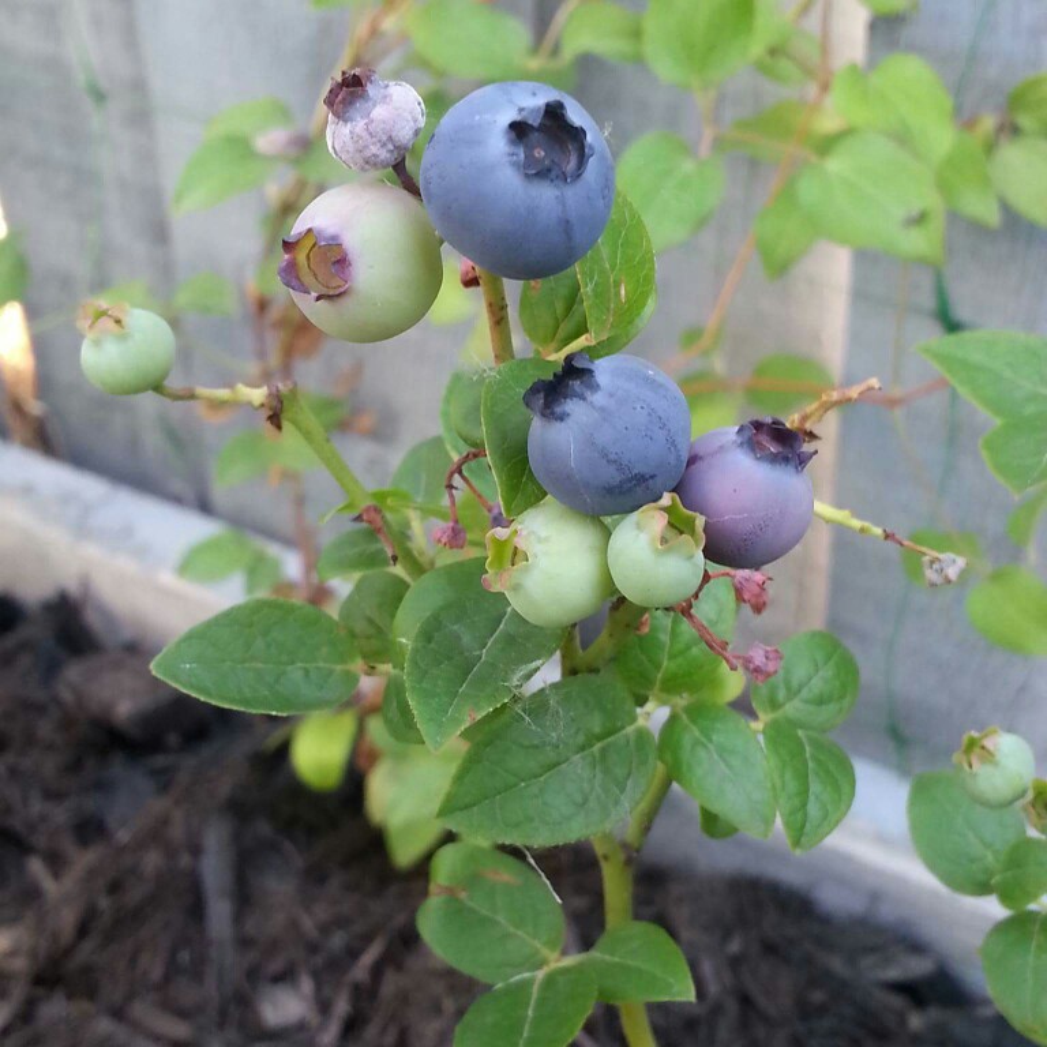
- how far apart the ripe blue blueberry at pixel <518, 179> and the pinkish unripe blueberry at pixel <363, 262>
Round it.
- About 2 cm, straight-line.
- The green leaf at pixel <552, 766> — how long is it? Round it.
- 2 cm or so.
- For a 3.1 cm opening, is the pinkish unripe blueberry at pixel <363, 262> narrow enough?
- Yes
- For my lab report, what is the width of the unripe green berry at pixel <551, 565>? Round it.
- Approximately 1 cm.
